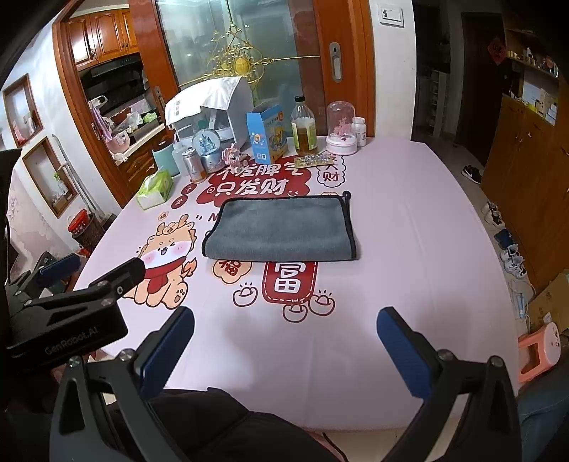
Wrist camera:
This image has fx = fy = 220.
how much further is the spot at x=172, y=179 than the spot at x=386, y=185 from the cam about 8.4 inches
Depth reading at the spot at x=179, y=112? about 23.8 inches
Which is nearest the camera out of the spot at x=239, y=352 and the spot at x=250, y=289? the spot at x=239, y=352
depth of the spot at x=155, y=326 about 13.5 inches
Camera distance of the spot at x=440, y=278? about 12.7 inches
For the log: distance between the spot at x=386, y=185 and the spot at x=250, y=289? about 16.7 inches
